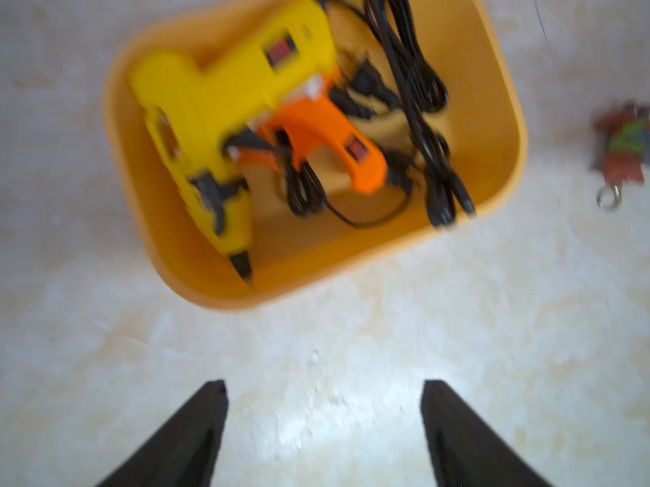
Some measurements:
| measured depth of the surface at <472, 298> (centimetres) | 24.0 |
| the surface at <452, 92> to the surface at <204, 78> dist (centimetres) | 18.8 |
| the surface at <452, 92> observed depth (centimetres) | 22.2 |
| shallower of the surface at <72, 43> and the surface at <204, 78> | surface at <204, 78> |
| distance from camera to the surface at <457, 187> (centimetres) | 16.9 |
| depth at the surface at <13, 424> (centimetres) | 19.7 |
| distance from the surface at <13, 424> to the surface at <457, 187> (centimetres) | 34.6 |
